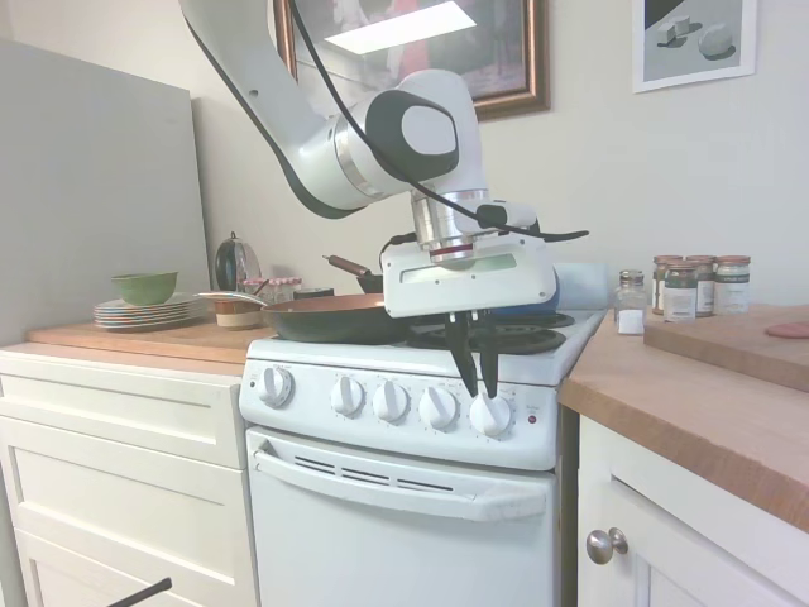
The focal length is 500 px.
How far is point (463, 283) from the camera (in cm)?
54.1
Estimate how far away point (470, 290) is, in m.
0.537
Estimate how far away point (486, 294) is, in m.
0.528
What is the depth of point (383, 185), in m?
0.463
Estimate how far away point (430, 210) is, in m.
0.520
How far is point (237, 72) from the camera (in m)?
0.463
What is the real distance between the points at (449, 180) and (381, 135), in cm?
10.1
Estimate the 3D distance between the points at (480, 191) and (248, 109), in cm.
25.1
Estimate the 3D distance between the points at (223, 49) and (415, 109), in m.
0.178
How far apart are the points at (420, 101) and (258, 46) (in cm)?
16.2
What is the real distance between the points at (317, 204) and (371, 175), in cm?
9.7
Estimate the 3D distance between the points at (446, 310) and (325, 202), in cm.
17.6
